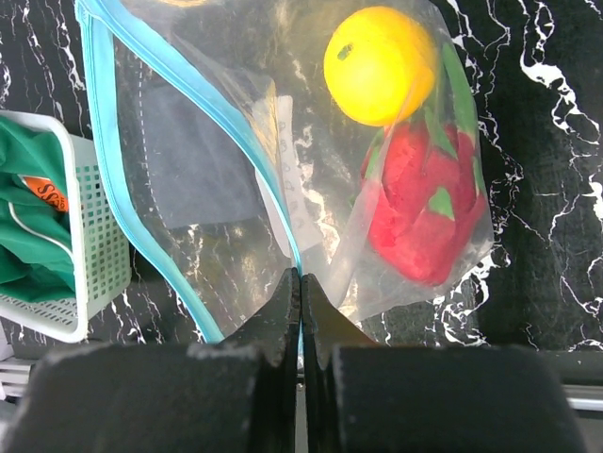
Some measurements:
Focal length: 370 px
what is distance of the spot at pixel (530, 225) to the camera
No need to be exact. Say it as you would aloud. Three hundred eight millimetres.
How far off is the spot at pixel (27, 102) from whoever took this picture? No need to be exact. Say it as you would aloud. Five hundred fifty millimetres.
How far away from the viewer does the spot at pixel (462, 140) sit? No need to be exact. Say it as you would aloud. Two hundred seventy-nine millimetres.
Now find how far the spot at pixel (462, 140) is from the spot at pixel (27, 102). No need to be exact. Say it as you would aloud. Six hundred fifteen millimetres.
